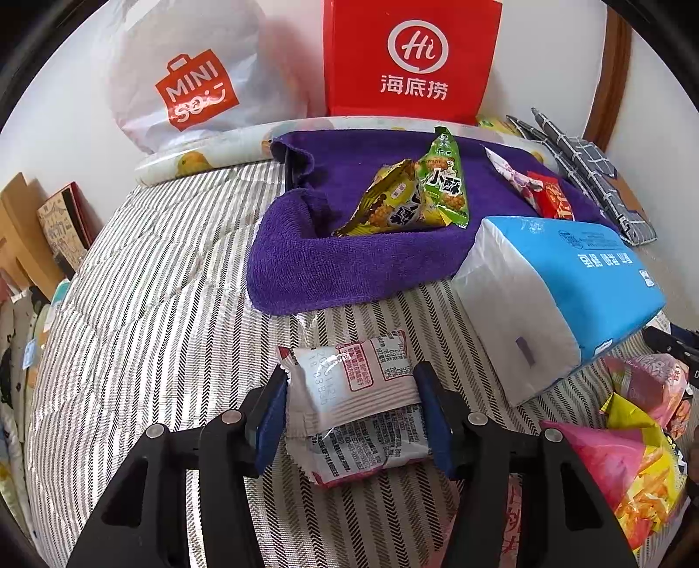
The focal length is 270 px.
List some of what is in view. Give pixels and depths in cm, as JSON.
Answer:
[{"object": "white snack packet", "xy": [354, 401], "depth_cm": 9.9}, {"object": "purple towel", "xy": [349, 261], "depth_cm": 13.3}]

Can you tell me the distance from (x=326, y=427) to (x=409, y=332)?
0.070 meters

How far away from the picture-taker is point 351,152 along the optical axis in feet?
0.882

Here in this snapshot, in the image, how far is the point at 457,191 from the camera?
0.199 metres

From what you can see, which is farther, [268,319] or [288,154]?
[288,154]

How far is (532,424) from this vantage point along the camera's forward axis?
0.107m

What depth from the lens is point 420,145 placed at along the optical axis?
28.2 centimetres

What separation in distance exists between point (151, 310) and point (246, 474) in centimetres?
14.0

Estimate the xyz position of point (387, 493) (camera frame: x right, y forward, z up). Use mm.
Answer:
(14, 89, -80)

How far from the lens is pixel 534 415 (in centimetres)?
11.0

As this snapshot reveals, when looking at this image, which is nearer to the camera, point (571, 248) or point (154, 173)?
point (571, 248)

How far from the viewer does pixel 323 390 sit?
0.104 metres

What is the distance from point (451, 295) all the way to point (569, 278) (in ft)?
0.253

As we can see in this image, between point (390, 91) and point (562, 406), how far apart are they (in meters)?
0.390

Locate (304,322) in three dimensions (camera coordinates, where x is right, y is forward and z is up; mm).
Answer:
(-27, 145, -13)

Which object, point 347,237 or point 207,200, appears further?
point 207,200

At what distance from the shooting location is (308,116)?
0.347 meters

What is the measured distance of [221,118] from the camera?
239mm
